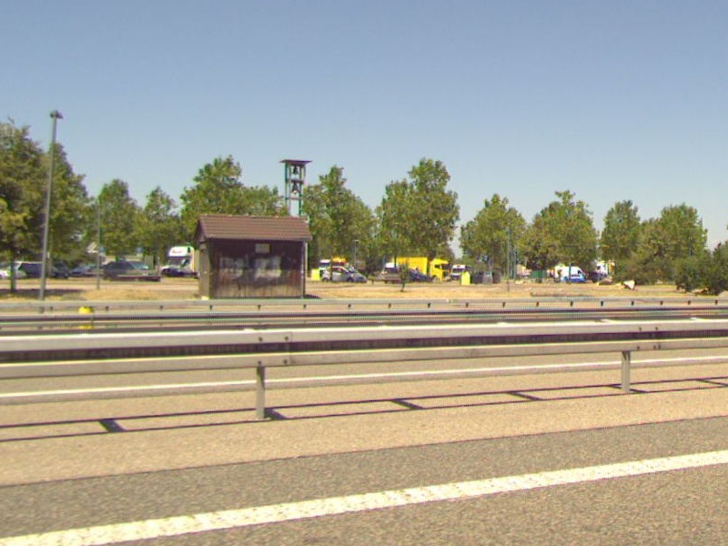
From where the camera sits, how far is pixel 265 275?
43.2 m

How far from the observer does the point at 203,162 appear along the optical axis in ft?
223

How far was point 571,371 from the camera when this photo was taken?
1138 cm

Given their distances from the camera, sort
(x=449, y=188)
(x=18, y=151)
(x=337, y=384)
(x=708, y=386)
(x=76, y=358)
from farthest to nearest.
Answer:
1. (x=449, y=188)
2. (x=18, y=151)
3. (x=337, y=384)
4. (x=708, y=386)
5. (x=76, y=358)

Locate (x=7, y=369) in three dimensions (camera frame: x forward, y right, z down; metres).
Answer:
(7.27, -2.57, 0.68)

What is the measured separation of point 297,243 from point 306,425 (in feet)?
118

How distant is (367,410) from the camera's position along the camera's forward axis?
844 cm

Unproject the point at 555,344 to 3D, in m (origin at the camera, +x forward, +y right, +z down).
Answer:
(8.90, 1.94, 0.70)

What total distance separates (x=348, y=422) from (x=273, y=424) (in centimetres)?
63

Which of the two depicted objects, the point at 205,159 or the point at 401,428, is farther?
the point at 205,159

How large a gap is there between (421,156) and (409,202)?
397 centimetres

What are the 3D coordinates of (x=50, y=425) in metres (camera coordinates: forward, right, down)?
(8.08, -2.52, 1.20)

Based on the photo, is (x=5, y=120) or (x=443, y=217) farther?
(x=443, y=217)

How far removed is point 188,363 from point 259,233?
35022 millimetres

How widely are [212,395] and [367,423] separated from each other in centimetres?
259

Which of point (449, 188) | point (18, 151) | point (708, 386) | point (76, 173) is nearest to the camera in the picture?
point (708, 386)

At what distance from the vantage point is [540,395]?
30.8ft

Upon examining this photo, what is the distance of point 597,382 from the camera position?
33.5 feet

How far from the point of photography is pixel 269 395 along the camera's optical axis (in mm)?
9682

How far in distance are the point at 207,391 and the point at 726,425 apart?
5403 mm

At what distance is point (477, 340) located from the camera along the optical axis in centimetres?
867

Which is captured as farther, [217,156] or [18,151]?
[217,156]

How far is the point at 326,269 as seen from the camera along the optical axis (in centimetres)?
7712
